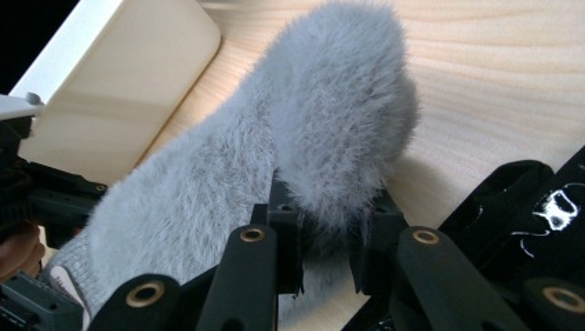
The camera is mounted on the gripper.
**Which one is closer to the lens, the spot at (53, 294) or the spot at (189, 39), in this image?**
The spot at (53, 294).

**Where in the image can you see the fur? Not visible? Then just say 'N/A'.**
(345, 124)

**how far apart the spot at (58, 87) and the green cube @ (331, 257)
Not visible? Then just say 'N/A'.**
N/A

